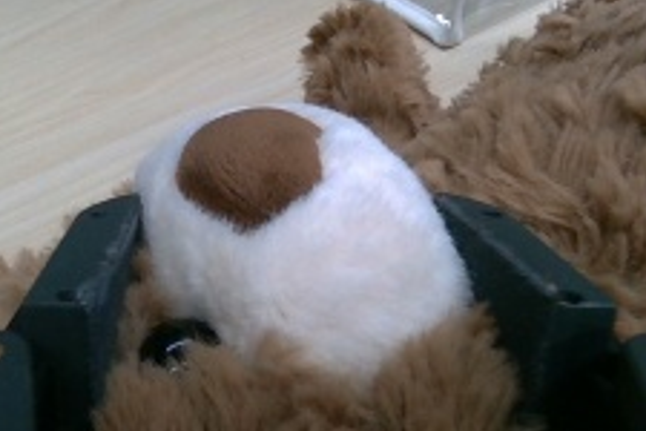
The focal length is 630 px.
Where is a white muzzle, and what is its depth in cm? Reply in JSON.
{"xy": [300, 237], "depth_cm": 8.6}
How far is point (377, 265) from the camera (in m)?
0.085
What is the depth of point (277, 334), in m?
0.081
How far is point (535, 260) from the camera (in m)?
0.082
